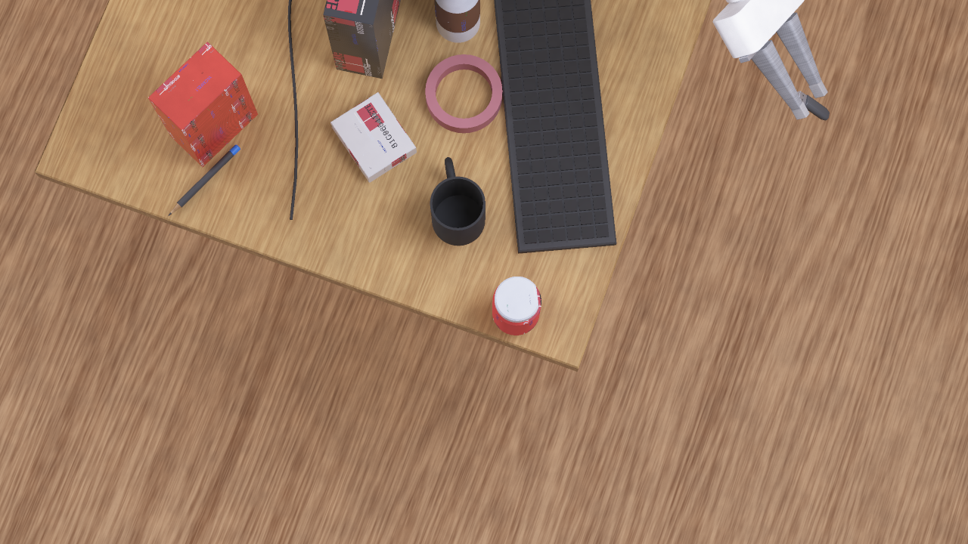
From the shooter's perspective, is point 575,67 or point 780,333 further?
point 780,333

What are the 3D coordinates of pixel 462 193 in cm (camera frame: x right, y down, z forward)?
(-2.8, -10.4, 240.9)

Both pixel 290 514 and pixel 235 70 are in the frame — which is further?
pixel 290 514

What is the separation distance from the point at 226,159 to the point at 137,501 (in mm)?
858

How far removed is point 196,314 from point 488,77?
0.909 m

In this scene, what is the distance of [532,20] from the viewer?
245.9cm

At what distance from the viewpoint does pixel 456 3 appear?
2329mm

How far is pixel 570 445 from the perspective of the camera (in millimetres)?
3076

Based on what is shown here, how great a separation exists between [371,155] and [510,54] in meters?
0.234

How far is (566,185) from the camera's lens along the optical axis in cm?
241.5

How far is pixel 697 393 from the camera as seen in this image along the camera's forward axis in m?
3.094

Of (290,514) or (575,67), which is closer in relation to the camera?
(575,67)

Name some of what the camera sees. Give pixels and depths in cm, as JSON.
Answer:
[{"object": "plug", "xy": [814, 106], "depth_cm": 206.4}]

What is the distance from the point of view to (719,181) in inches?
124.84

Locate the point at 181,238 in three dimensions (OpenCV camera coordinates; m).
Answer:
(-0.521, -0.058, 3.148)

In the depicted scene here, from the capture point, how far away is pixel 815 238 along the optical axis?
3150mm

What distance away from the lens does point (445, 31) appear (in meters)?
2.441

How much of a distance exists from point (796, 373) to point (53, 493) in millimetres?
1269
